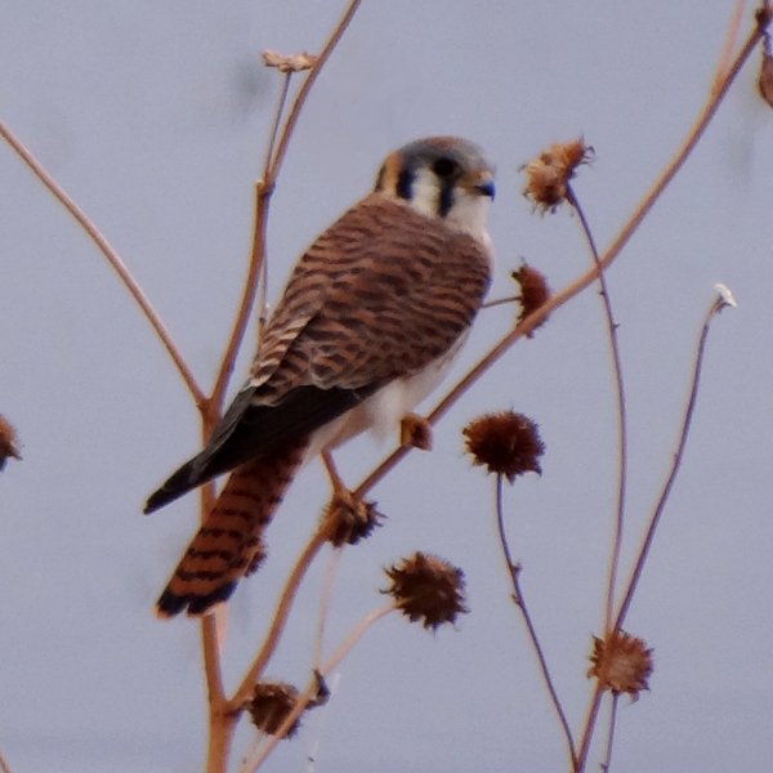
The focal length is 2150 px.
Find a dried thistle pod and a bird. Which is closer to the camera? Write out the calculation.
Dried thistle pod: pixel (427, 589), depth ≈ 77.4 cm
Bird: pixel (342, 353), depth ≈ 89.8 cm
Depths: 77.4 < 89.8
Closer: dried thistle pod
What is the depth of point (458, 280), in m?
0.979
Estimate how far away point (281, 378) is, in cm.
87.4
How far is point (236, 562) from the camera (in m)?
0.784
